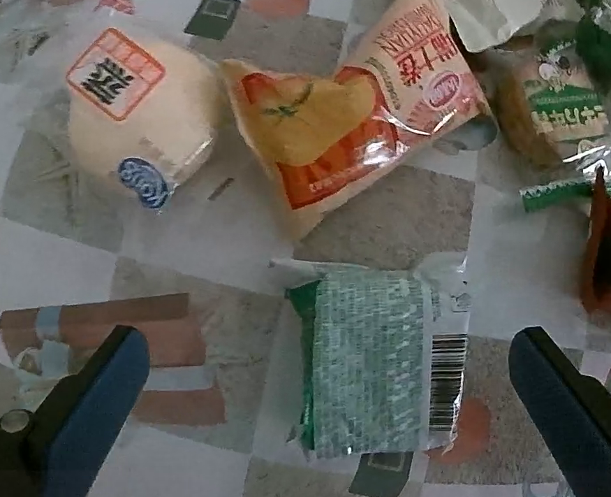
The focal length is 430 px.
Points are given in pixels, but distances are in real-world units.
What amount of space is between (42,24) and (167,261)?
0.145 metres

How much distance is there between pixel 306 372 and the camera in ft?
0.429

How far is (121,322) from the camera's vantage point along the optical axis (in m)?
0.153

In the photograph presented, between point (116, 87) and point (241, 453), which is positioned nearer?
point (116, 87)

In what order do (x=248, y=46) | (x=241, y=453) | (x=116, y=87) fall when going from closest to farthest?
(x=116, y=87) < (x=241, y=453) < (x=248, y=46)

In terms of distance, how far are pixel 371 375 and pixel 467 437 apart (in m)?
0.060

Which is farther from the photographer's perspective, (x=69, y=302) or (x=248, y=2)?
(x=248, y=2)

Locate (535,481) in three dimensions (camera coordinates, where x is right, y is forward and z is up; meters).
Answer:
(0.097, 0.146, -0.104)

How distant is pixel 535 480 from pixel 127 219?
0.662 feet

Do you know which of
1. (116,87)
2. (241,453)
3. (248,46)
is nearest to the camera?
(116,87)

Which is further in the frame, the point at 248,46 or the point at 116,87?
the point at 248,46

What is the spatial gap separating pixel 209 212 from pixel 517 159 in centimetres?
13.2

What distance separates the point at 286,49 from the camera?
0.558ft

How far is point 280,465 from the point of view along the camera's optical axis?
0.146 meters

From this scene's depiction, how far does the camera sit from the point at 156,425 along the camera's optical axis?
0.480ft

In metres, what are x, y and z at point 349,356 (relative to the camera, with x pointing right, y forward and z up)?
(0.013, 0.128, -0.033)

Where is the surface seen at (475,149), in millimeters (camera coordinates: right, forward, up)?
(72, 168, 41)

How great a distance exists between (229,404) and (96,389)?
75 mm

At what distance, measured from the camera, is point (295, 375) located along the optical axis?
152 millimetres

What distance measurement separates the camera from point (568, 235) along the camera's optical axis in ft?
0.539

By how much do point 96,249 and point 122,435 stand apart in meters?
0.074

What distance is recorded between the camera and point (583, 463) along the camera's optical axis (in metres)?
0.065

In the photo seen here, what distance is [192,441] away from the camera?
0.146 m
